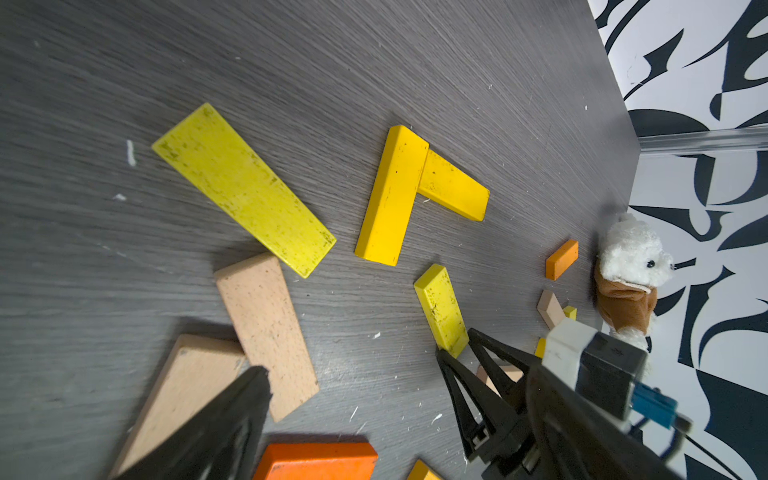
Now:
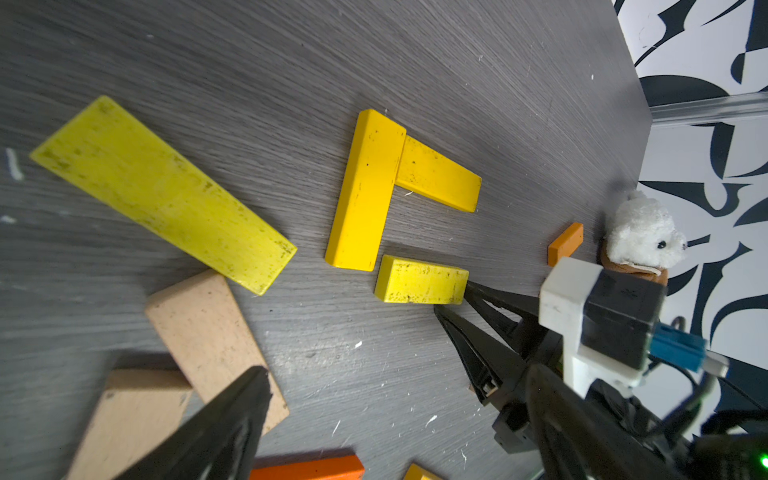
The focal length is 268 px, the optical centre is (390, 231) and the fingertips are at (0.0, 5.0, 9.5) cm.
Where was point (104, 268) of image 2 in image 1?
[184, 244]
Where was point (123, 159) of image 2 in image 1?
[215, 154]
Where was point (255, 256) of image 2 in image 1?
[303, 243]
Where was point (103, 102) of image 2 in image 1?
[206, 107]
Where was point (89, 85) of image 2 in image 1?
[191, 94]
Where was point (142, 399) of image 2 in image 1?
[207, 359]
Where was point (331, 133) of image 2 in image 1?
[366, 144]
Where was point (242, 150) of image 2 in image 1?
[296, 153]
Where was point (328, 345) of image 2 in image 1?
[352, 332]
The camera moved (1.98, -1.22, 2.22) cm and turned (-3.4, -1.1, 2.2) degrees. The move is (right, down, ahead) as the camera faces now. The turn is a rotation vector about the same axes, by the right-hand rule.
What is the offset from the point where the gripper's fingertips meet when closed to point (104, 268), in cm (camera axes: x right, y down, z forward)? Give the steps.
Match in image 1: (184, 244)
Lens distortion: small
Corrected for the turn = (184, 244) rotated by (3.4, 1.1, -2.2) degrees = (193, 236)
Parallax in x = 193 - 104 = 89 px
Pixels from centre = 193 - 390 = -197 px
Depth = (focal length * move right - pixels from centre * move ahead) / parallax = (268 * 1.98 - (-197) * 2.22) / 89 = (530.64 - (-437.34)) / 89 = 967.98 / 89 = 10.9 cm
Right of the camera = (x - centre x) * depth / focal length = (104 - 390) * 10.9 / 268 = -11.6 cm
Down from the camera = (y - centre y) * depth / focal length = (268 - 231) * 10.9 / 268 = 1.5 cm
From the fingertips = (right, down, depth) - fingertips = (-11.6, 1.5, 10.9) - (0.0, 5.0, 9.5) = (-11.6, -3.5, 1.4) cm
Would closing now pinch that exact spot? no
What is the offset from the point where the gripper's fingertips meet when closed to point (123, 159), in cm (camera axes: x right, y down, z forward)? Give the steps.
Match in image 1: (215, 154)
Lens distortion: small
Corrected for the turn = (215, 154) rotated by (3.4, 1.1, -2.2) degrees = (216, 144)
Parallax in x = 216 - 123 = 93 px
Pixels from centre = 216 - 390 = -174 px
Depth = (focal length * move right - pixels from centre * move ahead) / parallax = (268 * 1.98 - (-174) * 2.22) / 93 = (530.64 - (-386.28)) / 93 = 916.92 / 93 = 9.9 cm
Right of the camera ~ -9.9 cm
Down from the camera ~ -2.5 cm
From the fingertips = (right, down, depth) - fingertips = (-9.9, -2.5, 9.9) - (0.0, 5.0, 9.5) = (-9.9, -7.5, 0.4) cm
Would closing now pinch that exact spot? no
